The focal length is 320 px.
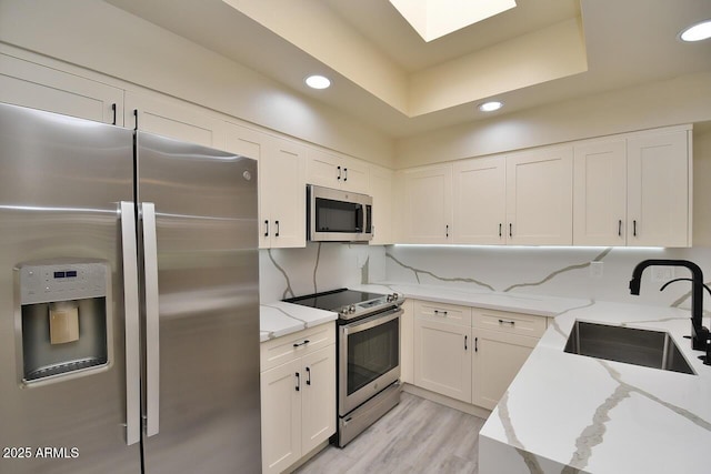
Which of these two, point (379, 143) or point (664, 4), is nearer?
point (664, 4)

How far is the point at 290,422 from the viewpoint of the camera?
1.85 metres

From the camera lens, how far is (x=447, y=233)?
305 cm

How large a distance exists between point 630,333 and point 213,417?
2.24 metres

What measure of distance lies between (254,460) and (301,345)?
0.58m

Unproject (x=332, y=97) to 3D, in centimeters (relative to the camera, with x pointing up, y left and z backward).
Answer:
(104, 17, -238)

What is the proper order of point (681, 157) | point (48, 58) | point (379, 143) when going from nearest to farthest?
point (48, 58) < point (681, 157) < point (379, 143)

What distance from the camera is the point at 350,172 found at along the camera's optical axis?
2824 mm

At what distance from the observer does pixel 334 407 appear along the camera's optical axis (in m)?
2.15

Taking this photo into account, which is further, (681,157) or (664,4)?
(681,157)

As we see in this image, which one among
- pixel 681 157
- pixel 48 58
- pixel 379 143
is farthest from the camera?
pixel 379 143

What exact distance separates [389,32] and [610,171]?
1.86m

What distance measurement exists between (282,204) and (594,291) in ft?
8.27

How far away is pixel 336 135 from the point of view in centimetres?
264

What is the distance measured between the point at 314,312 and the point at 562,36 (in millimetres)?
2410

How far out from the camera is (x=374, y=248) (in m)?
3.59

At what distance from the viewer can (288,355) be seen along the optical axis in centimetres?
183

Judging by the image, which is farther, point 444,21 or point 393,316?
point 393,316

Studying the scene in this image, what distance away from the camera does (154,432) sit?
1114 millimetres

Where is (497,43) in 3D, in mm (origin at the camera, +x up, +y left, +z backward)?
(1380, -1011, -2295)

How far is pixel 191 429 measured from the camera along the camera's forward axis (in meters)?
1.26

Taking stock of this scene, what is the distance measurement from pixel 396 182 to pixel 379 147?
0.44m

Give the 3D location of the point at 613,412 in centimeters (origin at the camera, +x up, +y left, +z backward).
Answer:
(-50, -74, -92)
